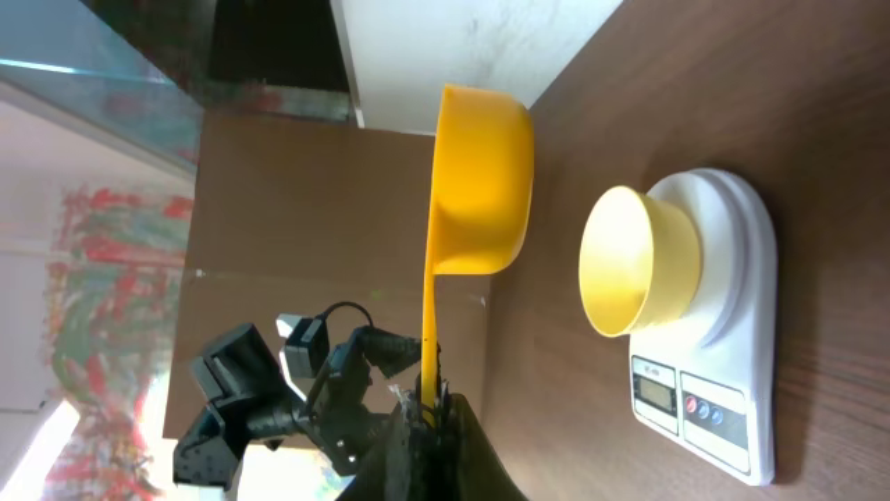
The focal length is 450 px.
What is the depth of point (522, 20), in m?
0.64
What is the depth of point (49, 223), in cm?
219.9
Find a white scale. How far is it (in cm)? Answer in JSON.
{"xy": [700, 355], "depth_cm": 33.8}
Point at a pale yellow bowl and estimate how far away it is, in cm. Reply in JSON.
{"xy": [637, 248], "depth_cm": 40.2}
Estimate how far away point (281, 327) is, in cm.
43.7
